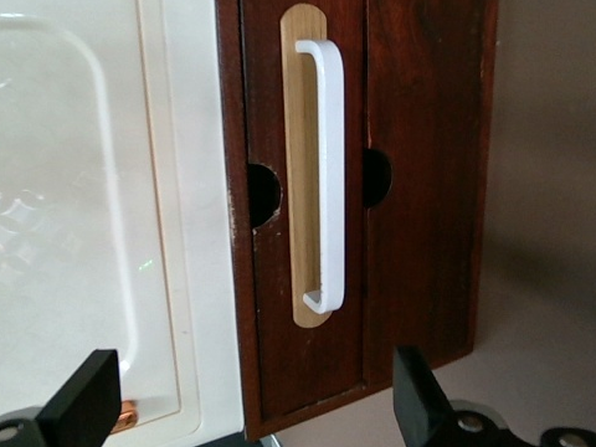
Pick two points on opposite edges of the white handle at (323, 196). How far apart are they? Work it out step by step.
Real size ≈ 16.3 cm
Opposite edges: (319, 39), (327, 312)
Size in pixels = √((327 - 319)² + (312 - 39)²) = 273 px
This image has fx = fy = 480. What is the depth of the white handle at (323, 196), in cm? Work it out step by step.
Depth = focal length × real size / size in pixels = 480 × 16.3 / 273 = 28.7 cm
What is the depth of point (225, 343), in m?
0.310
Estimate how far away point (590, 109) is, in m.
0.292
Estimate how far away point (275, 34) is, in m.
0.275
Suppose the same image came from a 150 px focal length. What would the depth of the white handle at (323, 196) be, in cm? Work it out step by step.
Depth = focal length × real size / size in pixels = 150 × 16.3 / 273 = 9.0 cm
